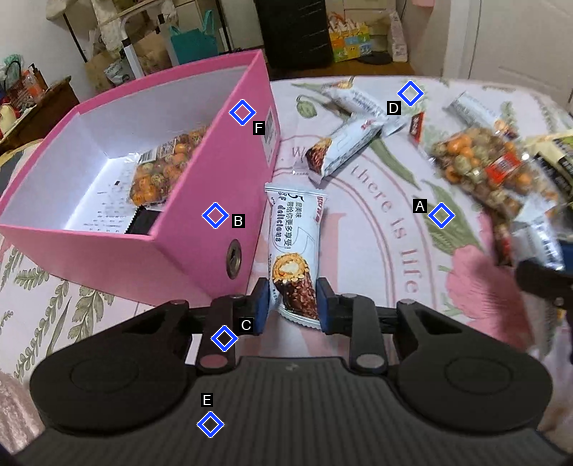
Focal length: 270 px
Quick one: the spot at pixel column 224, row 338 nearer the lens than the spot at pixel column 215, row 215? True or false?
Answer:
True
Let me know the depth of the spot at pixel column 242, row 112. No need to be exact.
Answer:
7 inches
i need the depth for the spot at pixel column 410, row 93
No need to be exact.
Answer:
13 inches
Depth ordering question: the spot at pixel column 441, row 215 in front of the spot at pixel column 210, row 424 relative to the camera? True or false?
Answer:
False
